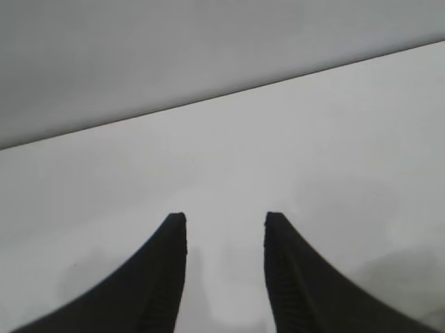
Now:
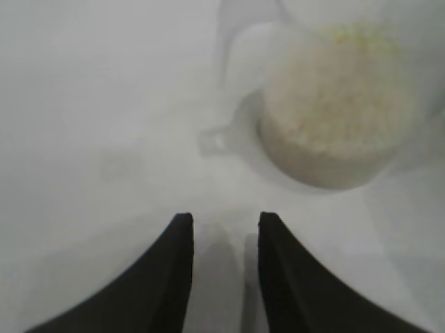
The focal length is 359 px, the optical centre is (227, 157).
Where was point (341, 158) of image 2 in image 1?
out of view
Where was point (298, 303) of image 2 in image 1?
on the gripper
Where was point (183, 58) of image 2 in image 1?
out of view
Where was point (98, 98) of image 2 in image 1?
out of view
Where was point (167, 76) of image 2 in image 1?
out of view
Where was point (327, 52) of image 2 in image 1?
out of view
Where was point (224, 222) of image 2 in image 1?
out of view
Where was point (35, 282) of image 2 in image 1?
out of view
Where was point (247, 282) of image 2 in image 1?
out of view
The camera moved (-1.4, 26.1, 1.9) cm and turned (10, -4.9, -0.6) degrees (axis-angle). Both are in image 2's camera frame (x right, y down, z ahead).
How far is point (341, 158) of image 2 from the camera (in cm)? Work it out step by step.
Same point in image 1: out of view, so can't triangulate
Depth by eye ≈ 14.0 cm
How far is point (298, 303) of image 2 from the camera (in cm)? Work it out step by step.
Same point in image 1: it moves with the camera, so can't triangulate
Depth by eye ≈ 6.9 cm
